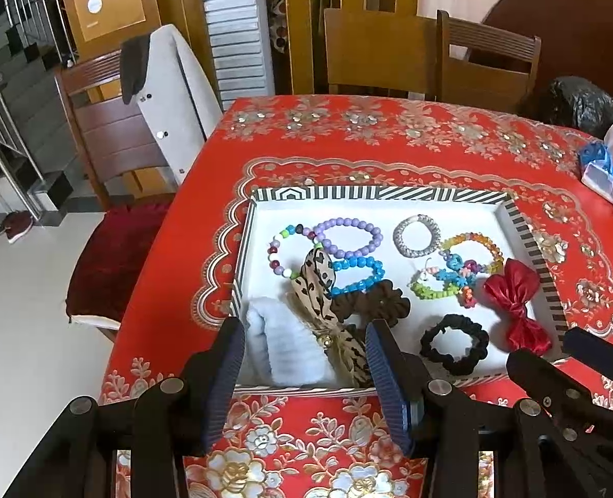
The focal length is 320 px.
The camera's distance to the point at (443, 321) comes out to 0.267 m.
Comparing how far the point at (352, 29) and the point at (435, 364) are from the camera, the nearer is the point at (435, 364).
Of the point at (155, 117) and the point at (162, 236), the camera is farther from the point at (155, 117).
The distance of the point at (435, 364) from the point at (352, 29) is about 0.970 m.
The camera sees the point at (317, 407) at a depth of 0.245 m.
